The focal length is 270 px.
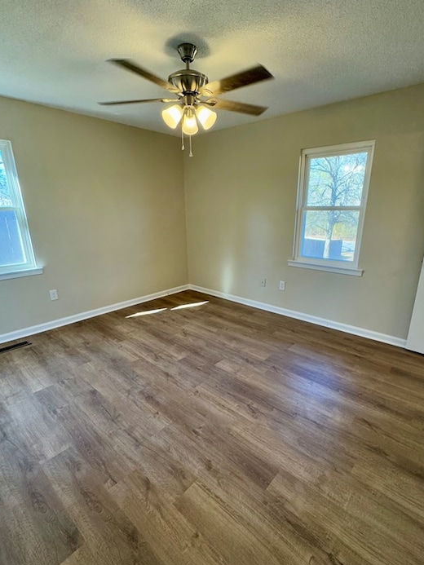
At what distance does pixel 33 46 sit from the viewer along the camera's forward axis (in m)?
1.98

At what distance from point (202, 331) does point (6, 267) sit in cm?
228

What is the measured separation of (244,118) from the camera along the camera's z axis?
3.47 m

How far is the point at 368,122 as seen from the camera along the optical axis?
2.74 meters

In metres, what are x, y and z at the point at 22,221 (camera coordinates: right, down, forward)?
(-2.08, -0.66, 3.14)

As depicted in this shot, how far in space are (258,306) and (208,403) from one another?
7.11ft

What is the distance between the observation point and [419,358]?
256cm

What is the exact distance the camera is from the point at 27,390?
2.26m

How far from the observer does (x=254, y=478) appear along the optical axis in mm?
1456

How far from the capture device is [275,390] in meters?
2.18

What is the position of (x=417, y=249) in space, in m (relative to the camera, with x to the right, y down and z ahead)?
(2.01, -0.32, 2.61)

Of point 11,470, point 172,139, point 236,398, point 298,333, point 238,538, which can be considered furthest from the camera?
point 172,139

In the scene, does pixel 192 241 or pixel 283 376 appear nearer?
pixel 283 376

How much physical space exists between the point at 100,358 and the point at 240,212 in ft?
8.64

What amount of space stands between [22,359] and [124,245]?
191 cm

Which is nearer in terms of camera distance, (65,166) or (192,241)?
(65,166)

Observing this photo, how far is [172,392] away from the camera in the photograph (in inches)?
86.2

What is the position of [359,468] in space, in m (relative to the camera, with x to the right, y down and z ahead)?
(0.84, 1.07, 1.49)

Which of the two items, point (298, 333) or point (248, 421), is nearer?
point (248, 421)

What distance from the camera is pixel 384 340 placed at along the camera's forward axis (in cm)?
291

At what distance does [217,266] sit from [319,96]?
2.52 meters

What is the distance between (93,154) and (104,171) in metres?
0.22

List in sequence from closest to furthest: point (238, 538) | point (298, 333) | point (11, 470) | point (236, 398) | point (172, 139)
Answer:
point (238, 538) → point (11, 470) → point (236, 398) → point (298, 333) → point (172, 139)
